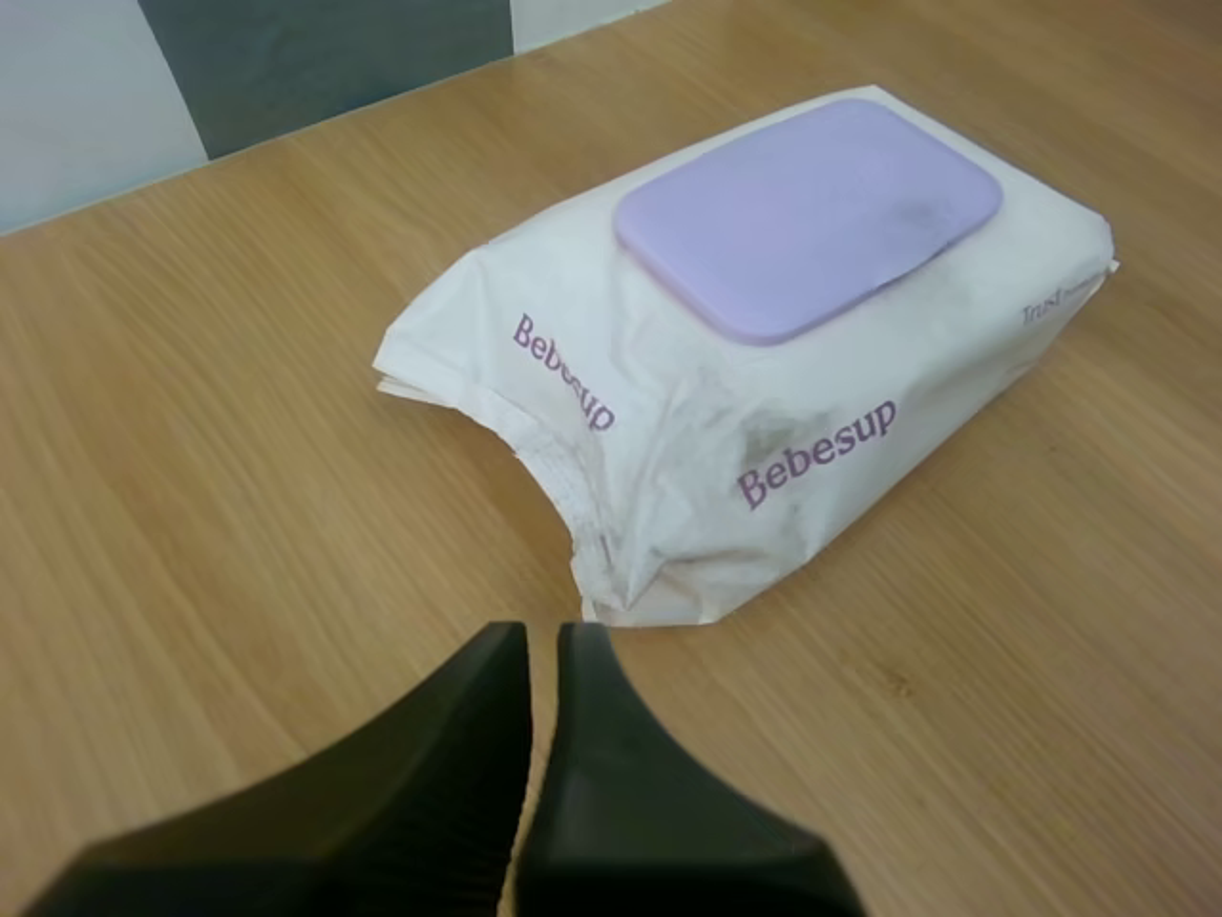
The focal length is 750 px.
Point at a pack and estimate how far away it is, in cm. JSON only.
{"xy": [764, 411], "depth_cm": 18.2}
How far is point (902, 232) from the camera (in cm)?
20.6
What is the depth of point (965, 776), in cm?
20.5
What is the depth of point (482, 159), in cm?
32.7
